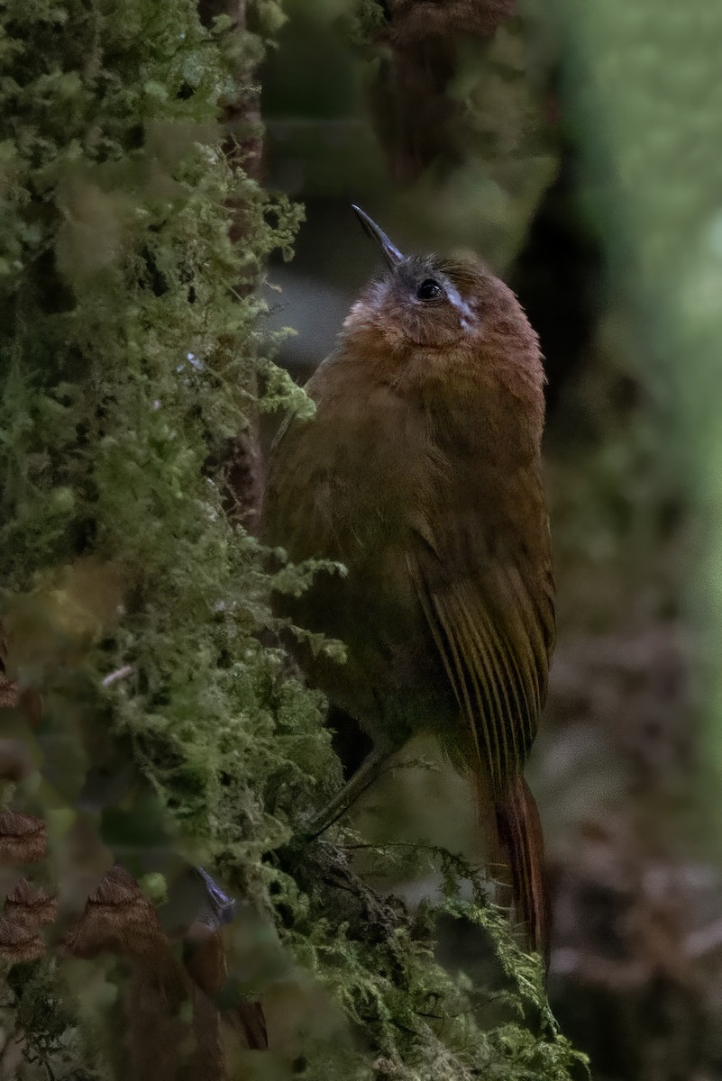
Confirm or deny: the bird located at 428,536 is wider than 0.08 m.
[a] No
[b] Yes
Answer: [a]
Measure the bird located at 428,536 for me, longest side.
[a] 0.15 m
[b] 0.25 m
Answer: [a]
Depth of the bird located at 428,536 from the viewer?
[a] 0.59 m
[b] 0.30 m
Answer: [b]
